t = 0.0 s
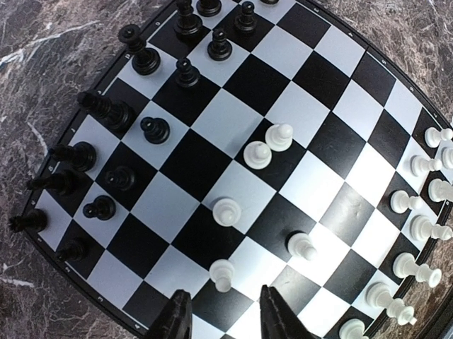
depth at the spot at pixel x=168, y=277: 5.5 in
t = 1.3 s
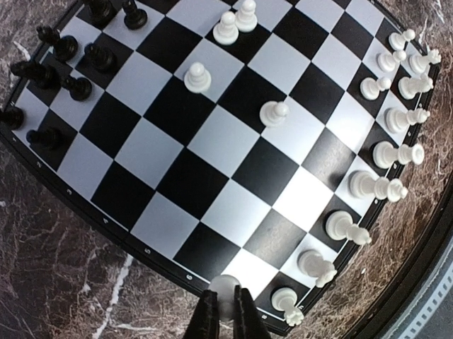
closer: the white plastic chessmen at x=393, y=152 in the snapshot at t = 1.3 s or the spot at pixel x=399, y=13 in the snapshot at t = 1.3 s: the white plastic chessmen at x=393, y=152 in the snapshot at t = 1.3 s
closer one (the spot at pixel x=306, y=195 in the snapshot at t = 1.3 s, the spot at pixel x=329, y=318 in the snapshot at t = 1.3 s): the spot at pixel x=306, y=195 in the snapshot at t = 1.3 s
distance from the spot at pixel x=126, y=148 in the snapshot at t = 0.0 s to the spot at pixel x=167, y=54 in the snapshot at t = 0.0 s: 2.6 in
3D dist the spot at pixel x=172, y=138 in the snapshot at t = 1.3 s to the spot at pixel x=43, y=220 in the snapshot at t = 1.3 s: 5.0 in
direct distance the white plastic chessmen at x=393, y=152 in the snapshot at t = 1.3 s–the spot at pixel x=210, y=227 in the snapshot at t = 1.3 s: 5.2 in
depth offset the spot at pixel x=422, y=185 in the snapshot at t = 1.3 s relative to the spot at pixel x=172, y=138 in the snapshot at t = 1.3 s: 1.3 in
